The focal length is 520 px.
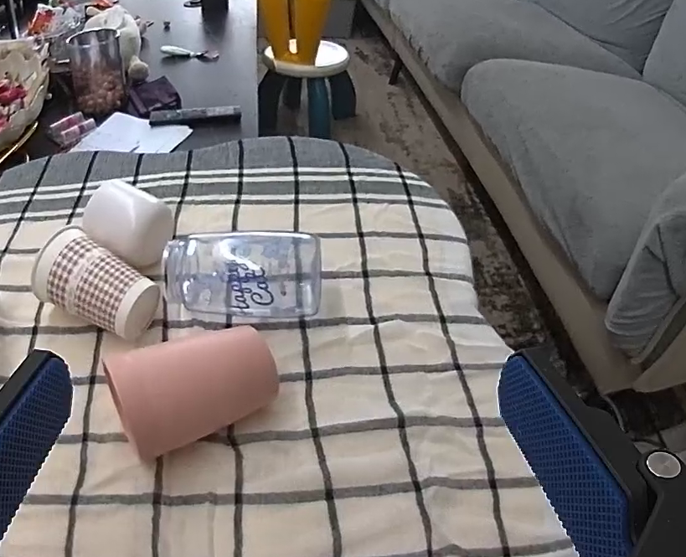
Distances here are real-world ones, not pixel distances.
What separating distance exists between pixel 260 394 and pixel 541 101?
86.9 cm

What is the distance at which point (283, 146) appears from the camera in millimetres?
598

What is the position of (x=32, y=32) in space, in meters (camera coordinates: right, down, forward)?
(-0.726, -0.564, 0.949)

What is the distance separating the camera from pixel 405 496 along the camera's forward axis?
0.323m

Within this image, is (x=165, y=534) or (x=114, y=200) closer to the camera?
(x=165, y=534)

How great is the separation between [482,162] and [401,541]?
3.320 ft

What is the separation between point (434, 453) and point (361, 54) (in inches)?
79.28

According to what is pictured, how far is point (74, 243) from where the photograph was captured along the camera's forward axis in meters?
0.370

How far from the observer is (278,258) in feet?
1.236

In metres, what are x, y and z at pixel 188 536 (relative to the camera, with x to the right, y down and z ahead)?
(-0.091, 0.166, 0.287)

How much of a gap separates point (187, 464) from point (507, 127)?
0.878 meters

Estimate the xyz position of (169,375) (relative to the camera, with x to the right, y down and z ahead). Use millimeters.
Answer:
(-105, 62, 303)

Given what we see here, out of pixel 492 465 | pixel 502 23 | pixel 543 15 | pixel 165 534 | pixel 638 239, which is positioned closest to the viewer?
pixel 165 534

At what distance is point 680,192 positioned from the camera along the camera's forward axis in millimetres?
518

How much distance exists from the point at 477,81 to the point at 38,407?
3.846 ft

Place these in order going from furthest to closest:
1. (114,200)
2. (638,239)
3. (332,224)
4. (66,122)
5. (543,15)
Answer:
(543,15) > (66,122) > (638,239) > (332,224) > (114,200)

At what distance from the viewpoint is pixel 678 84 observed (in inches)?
41.90

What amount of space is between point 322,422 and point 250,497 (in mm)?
76

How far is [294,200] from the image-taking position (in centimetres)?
52.9

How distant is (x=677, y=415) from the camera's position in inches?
35.27

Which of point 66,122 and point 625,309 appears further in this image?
point 66,122

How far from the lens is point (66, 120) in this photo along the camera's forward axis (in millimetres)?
754
